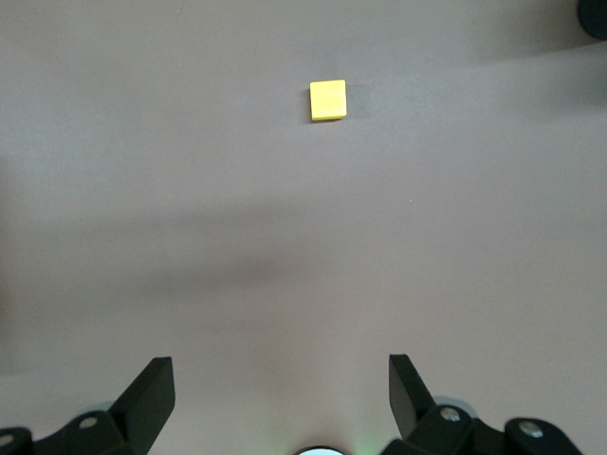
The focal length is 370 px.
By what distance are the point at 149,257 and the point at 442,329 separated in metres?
0.522

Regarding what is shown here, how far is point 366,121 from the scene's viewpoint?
0.570m

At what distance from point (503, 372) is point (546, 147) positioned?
39.6 cm

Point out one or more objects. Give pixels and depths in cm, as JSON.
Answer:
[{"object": "block", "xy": [329, 100], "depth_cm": 51.9}]

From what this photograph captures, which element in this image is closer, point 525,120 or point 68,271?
point 525,120

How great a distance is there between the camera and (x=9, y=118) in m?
0.577

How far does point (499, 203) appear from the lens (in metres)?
0.592

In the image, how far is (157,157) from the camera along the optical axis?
587mm

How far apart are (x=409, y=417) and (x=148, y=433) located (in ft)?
0.293

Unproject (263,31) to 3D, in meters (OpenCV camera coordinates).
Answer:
(-0.064, -0.295, 0.545)

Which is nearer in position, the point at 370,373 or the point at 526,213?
the point at 526,213

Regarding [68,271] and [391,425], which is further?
[391,425]

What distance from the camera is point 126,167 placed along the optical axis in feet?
1.939

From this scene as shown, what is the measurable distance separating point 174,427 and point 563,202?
0.798 m

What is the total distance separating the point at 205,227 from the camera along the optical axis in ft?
2.000

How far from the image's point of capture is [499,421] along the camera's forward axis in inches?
26.66

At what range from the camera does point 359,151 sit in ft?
1.902

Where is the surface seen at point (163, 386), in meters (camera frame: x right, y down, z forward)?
(-0.055, 0.060, 0.140)
